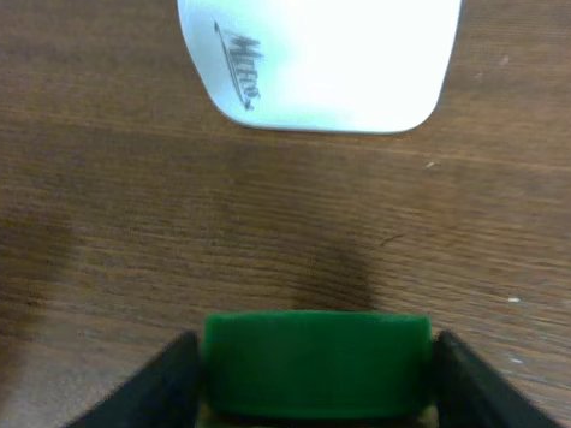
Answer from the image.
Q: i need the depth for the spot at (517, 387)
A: Close to 5.1 inches.
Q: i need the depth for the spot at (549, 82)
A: Close to 6.2 inches.
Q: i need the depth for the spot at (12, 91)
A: Close to 8.1 inches.
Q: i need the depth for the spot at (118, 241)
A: Close to 6.8 inches.
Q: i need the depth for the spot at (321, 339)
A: Close to 3.1 inches.
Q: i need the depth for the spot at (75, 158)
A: Close to 7.4 inches.
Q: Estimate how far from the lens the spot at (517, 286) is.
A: Close to 5.5 inches.
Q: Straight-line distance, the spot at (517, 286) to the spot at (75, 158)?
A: Roughly 7.8 inches.
